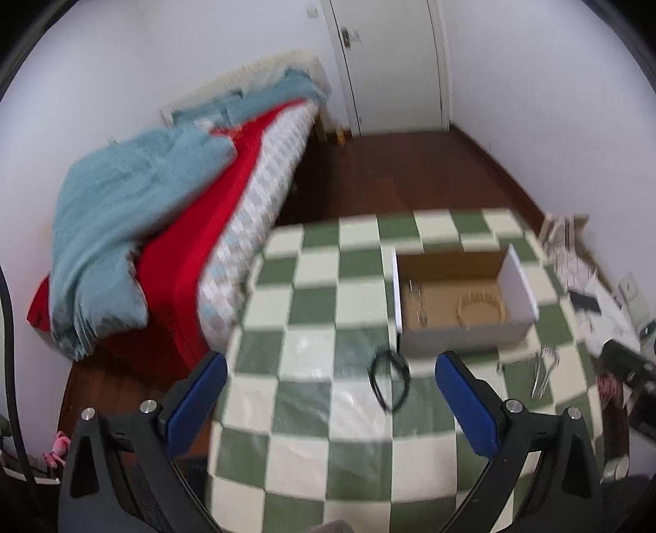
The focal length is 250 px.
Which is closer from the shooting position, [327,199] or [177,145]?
[177,145]

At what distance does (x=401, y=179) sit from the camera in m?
1.426

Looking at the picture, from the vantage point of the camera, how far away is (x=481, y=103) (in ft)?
3.893

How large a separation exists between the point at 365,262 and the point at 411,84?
7.023 ft

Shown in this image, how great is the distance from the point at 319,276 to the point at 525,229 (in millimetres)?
440

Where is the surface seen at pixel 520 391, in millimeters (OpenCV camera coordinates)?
(249, 148, 233)

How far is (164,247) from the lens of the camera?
0.510 metres

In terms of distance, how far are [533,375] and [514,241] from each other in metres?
0.265

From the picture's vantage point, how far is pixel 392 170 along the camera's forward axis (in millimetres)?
1512

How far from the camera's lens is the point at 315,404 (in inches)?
11.52

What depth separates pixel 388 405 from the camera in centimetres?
27.4

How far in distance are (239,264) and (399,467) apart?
0.467 meters

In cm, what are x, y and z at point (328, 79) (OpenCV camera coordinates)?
(-1.6, -170.5, 165.7)

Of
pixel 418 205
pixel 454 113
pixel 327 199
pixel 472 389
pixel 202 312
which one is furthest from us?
pixel 454 113

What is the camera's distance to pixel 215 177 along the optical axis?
70.9 cm

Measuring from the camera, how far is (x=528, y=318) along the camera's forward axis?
0.227 metres

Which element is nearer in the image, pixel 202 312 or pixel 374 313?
pixel 374 313

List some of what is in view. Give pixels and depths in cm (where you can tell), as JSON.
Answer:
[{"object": "bed", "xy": [230, 197], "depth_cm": 62.5}, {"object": "white door", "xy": [390, 62]}, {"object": "tabletop", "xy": [328, 394], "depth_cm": 29.9}]
